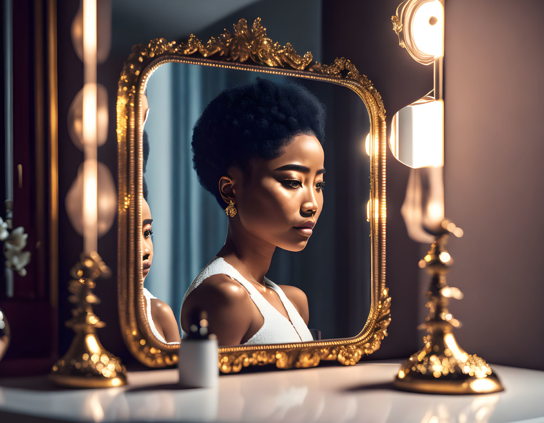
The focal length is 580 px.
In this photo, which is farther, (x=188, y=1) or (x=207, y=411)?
(x=188, y=1)

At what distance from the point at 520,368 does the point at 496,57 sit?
688 millimetres

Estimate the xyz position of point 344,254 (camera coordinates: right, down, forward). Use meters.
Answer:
(0.15, 0.09, 1.24)

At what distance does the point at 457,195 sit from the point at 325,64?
1.47 ft

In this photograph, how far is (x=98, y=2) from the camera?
1060 millimetres

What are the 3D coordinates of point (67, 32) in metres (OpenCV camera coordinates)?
(-0.37, -0.32, 1.05)

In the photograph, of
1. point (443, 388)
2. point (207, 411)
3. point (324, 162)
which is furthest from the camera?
point (324, 162)

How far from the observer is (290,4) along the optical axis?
122cm

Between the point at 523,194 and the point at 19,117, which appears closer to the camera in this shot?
the point at 19,117

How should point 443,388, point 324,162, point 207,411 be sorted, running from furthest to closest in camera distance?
1. point 324,162
2. point 443,388
3. point 207,411

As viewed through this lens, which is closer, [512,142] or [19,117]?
[19,117]

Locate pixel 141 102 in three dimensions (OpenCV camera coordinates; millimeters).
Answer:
(-237, -198, 1059)

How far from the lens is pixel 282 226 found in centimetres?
116

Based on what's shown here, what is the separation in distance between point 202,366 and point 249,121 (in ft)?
1.54

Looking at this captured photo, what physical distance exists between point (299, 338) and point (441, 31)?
2.56ft

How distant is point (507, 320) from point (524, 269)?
0.40ft

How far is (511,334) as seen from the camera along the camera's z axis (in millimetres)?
1278

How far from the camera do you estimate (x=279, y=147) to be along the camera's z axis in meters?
1.14

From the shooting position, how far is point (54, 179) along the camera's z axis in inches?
40.9

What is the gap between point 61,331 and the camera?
1043 millimetres

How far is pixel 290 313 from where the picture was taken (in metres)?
1.18

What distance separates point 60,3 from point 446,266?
85 cm

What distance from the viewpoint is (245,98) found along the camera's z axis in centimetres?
114
